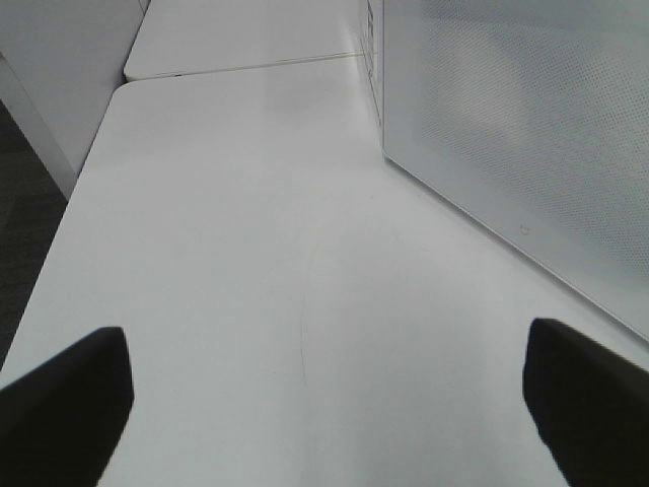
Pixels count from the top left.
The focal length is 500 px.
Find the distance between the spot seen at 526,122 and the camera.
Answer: ~363 millimeters
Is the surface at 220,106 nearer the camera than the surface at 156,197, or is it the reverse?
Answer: The surface at 156,197
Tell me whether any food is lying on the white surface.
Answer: No, there isn't any.
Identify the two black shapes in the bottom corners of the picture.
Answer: They look like the fingers of the gripper that the camera is mounted on.
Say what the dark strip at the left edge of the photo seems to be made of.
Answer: Possibly dark wood
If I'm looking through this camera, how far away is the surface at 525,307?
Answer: ~411 millimeters
